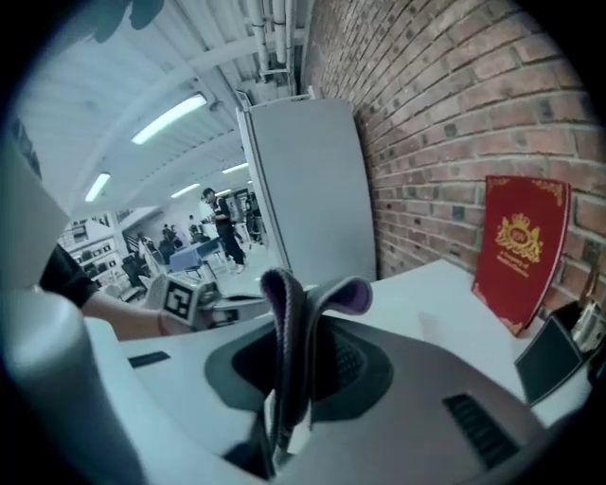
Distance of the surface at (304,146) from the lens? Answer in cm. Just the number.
58
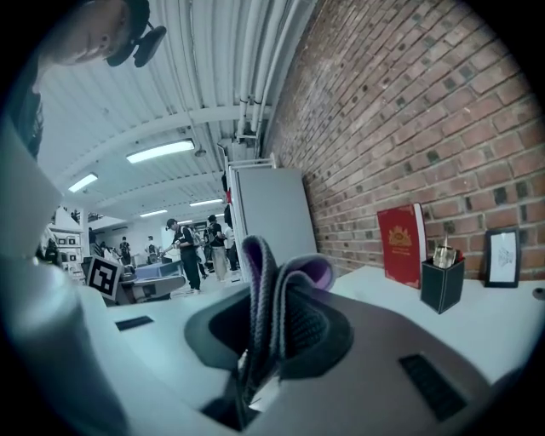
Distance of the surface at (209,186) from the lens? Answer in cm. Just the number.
362
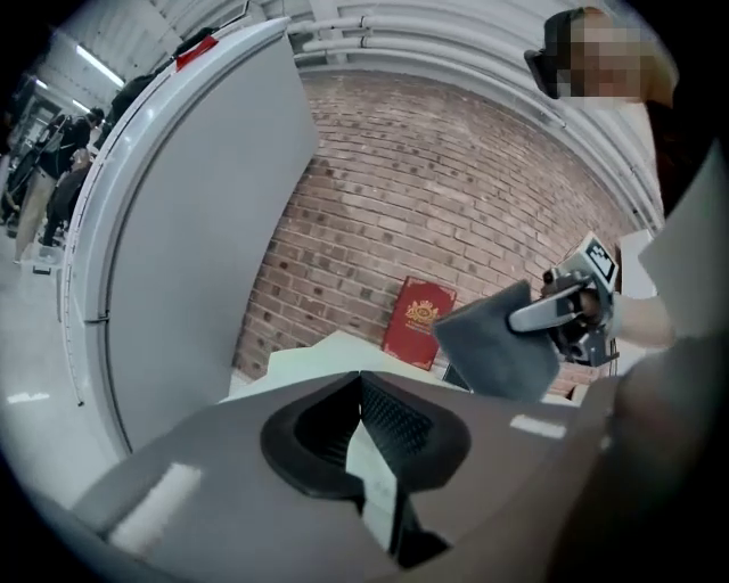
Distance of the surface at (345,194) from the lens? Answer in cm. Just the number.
69
